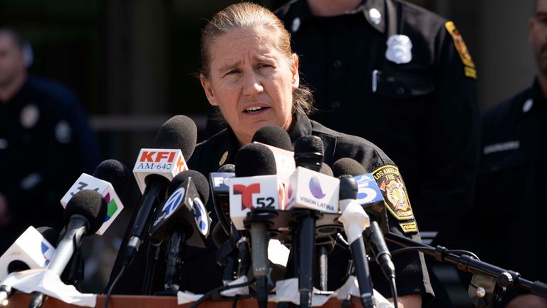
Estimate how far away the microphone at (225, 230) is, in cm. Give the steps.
Opposite edges: (218, 169), (238, 277)
True span across the view ~ 27.0 cm
Span in the image = sqrt((238 - 218)**2 + (277 - 169)**2) = 110 px
Focal length ~ 2140 px
Distance = focal length * true span / span in the image = 2140 * 27.0 / 110 = 525.3 cm
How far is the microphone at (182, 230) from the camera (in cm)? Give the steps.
Opposite edges: (209, 187), (164, 288)
True span across the view ~ 27.3 cm
Span in the image = sqrt((209 - 164)**2 + (288 - 187)**2) = 111 px
Distance = focal length * true span / span in the image = 2140 * 27.3 / 111 = 526.3 cm
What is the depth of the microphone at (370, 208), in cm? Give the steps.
Opposite edges: (337, 160), (395, 276)
True span across the view ~ 30.7 cm
Span in the image = sqrt((395 - 337)**2 + (276 - 160)**2) = 130 px
Distance = focal length * true span / span in the image = 2140 * 30.7 / 130 = 505.4 cm
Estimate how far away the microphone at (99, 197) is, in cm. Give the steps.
Opposite edges: (118, 161), (67, 224)
True span across the view ~ 21.7 cm
Span in the image = sqrt((118 - 67)**2 + (224 - 161)**2) = 81 px
Distance = focal length * true span / span in the image = 2140 * 21.7 / 81 = 573.3 cm
